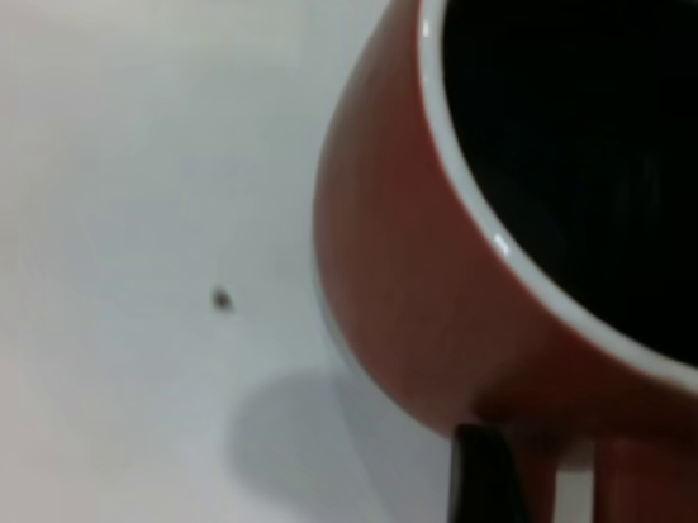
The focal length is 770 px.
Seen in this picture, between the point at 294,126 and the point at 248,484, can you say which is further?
the point at 294,126

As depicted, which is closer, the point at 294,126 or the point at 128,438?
the point at 128,438

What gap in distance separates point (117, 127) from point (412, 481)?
10.8 cm

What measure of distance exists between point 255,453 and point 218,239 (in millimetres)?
50

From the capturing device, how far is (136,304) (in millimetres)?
175

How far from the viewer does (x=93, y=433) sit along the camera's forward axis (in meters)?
0.17

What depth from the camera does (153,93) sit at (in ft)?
0.61

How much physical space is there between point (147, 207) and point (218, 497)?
68 millimetres

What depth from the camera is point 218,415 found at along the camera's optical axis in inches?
6.78

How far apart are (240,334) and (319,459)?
0.03 metres

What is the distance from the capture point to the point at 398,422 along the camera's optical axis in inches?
7.11

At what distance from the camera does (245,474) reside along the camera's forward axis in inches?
6.71

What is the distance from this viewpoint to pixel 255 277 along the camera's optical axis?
0.18m

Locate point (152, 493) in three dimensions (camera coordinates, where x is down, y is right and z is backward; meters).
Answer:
(0.050, -0.042, -0.167)

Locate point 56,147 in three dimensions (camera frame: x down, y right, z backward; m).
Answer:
(-0.027, -0.068, -0.180)

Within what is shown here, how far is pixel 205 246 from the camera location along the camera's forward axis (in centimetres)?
18.0

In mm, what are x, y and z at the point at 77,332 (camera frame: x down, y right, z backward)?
(16, -60, -172)

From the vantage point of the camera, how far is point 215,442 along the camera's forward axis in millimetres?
171

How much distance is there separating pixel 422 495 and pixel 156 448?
0.06 meters

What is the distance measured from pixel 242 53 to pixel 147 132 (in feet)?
0.10
